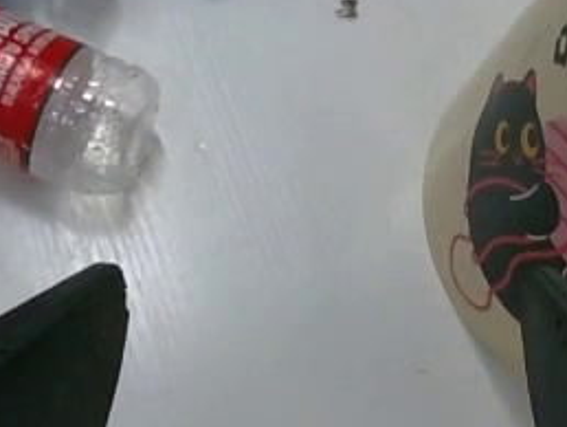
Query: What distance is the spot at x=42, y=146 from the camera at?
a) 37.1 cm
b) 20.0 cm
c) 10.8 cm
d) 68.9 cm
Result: a)
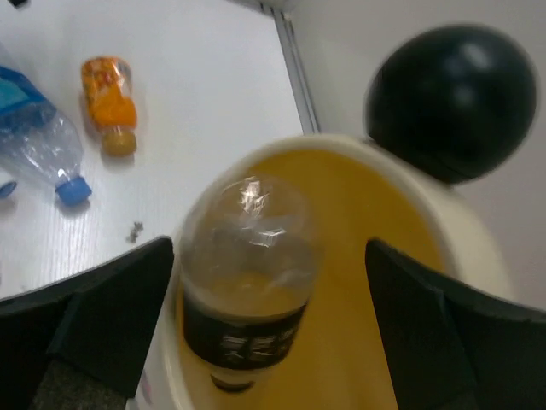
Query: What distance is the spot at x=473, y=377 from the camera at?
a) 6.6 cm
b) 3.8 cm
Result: a)
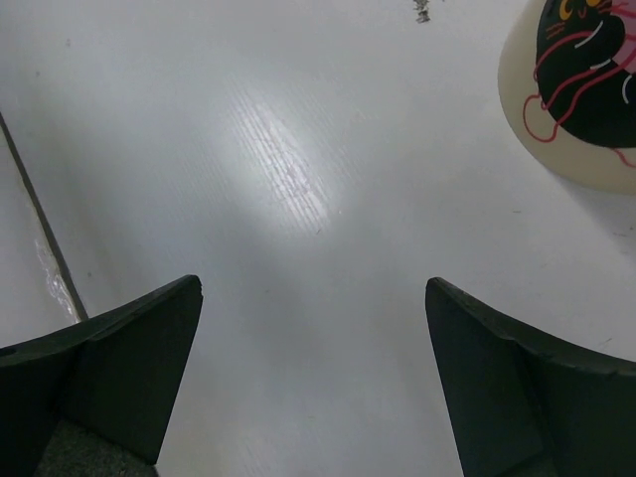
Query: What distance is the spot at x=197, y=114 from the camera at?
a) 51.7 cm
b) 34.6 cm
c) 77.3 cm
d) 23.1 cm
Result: b)
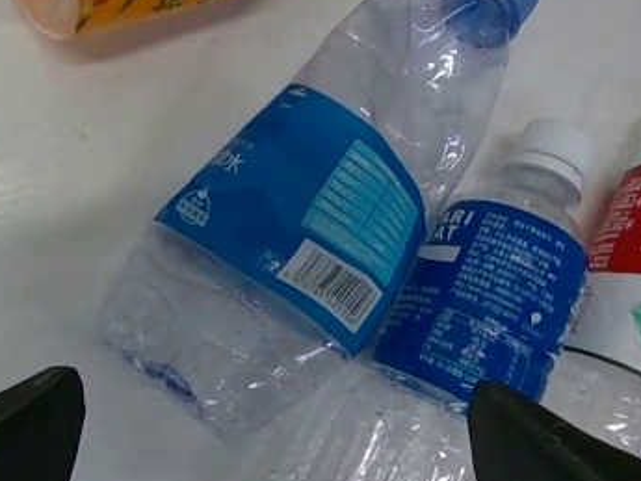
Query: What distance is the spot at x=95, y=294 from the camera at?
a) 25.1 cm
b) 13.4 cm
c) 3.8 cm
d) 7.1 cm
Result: a)
